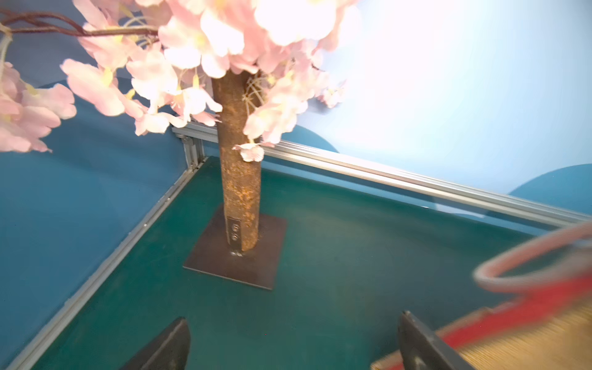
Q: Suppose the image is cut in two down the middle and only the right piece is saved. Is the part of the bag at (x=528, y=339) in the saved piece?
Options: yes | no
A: yes
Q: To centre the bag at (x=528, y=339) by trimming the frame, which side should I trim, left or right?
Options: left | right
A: left
